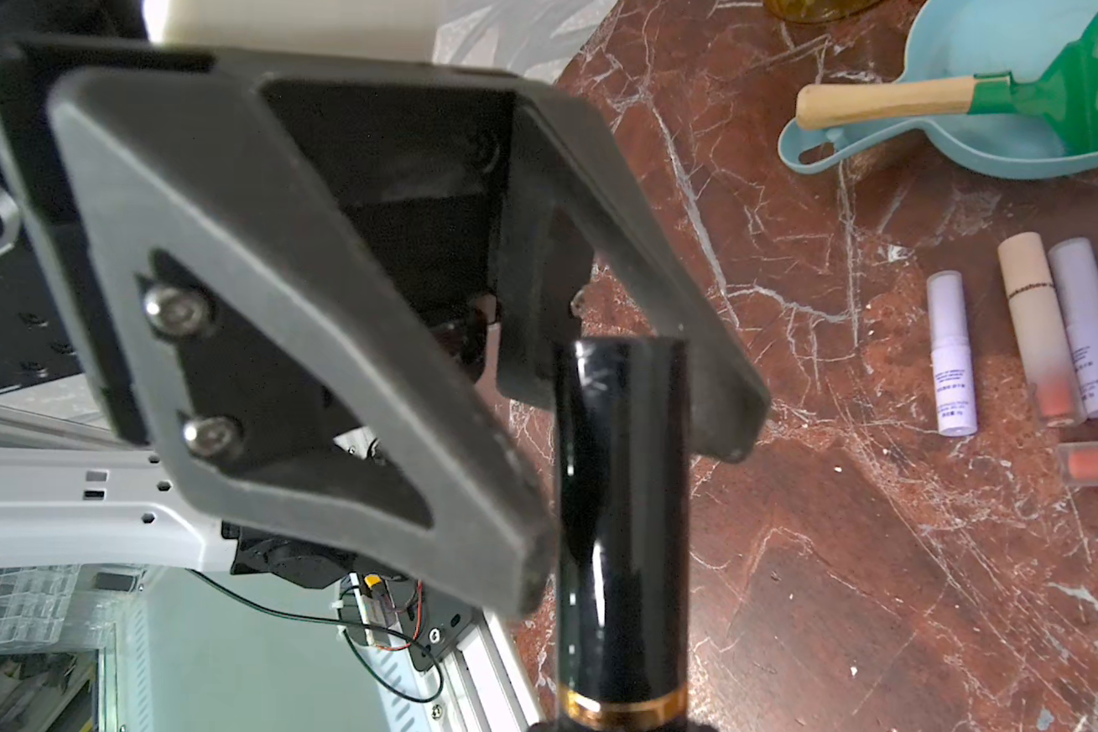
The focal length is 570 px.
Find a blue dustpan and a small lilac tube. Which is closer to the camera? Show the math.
Blue dustpan: at (990, 30), depth ≈ 33.2 cm
Small lilac tube: at (949, 355), depth ≈ 28.8 cm
Compare the depths: 28.8 < 33.2
Closer: small lilac tube
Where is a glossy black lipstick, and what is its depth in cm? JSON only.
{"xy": [621, 526], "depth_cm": 7.6}
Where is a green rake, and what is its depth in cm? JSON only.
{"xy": [1086, 82], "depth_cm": 28.9}
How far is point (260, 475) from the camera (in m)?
0.10
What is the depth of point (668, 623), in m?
0.08
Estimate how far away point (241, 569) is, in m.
0.34
